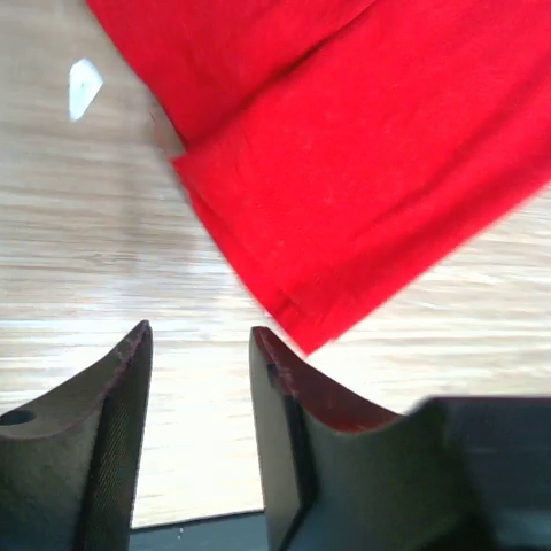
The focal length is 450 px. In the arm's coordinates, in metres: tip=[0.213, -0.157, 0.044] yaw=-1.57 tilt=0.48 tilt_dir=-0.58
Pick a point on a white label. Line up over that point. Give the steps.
White label: at (86, 80)
Spot straight below the gripper: (179, 284)
Error right in the picture ≈ -0.027 m
Error up in the picture ≈ 0.075 m
Picture right, in the arm's axes = (cos(yaw), sin(yaw)) = (cos(-1.57), sin(-1.57)) = (0.001, -1.000)
Picture up, in the arm's axes = (-sin(yaw), cos(yaw)) = (1.000, 0.001)
Move = error right × picture right + error up × picture up = -0.027 × (0.001, -1.000) + 0.075 × (1.000, 0.001) = (0.075, 0.027) m
Goal = tip + move = (0.213, -0.157) + (0.075, 0.027) = (0.288, -0.130) m
Distance to move = √(0.075² + 0.027²) = 0.080 m
Lined up before moving (within 0.02 m)? 0.080 ≥ 0.02, so no
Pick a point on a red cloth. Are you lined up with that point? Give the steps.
Red cloth: at (358, 132)
Spot straight below the gripper: (179, 284)
Error right in the picture ≈ 0.069 m
Error up in the picture ≈ 0.056 m
Picture right, in the arm's axes = (cos(yaw), sin(yaw)) = (cos(-1.57), sin(-1.57)) = (0.001, -1.000)
Picture up, in the arm's axes = (-sin(yaw), cos(yaw)) = (1.000, 0.001)
Move = error right × picture right + error up × picture up = 0.069 × (0.001, -1.000) + 0.056 × (1.000, 0.001) = (0.056, -0.069) m
Goal = tip + move = (0.213, -0.157) + (0.056, -0.069) = (0.269, -0.226) m
Distance to move = √(0.056² + (-0.069)²) = 0.089 m
Lined up (within 0.02 m)? 0.089 ≥ 0.02, so no
